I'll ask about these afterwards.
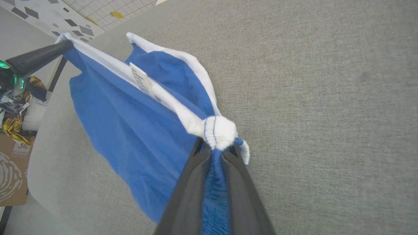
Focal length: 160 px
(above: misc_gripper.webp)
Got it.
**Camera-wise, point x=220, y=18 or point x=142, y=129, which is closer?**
Point x=142, y=129.

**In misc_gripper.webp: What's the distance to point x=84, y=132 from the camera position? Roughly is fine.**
Approximately 31 centimetres.

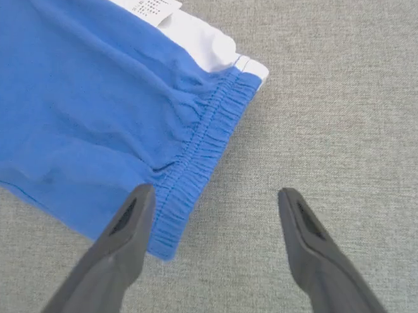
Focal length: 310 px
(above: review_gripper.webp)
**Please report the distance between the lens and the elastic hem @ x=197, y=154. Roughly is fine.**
Approximately 15 centimetres.

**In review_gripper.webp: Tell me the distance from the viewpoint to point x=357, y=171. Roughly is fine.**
Approximately 17 centimetres.

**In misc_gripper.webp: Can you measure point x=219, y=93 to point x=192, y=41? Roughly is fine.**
Approximately 11 centimetres.

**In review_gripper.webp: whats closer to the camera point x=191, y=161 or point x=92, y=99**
Point x=191, y=161.

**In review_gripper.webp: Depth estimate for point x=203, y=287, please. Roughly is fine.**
Approximately 17 centimetres.

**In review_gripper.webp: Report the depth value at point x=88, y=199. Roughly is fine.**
Approximately 16 centimetres.

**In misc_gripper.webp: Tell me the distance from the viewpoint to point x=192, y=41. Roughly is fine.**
Approximately 24 centimetres.

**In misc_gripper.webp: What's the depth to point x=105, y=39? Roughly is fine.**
Approximately 42 centimetres.

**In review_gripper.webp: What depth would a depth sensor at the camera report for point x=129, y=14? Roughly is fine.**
Approximately 18 centimetres.

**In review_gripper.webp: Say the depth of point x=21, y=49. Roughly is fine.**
Approximately 21 centimetres.

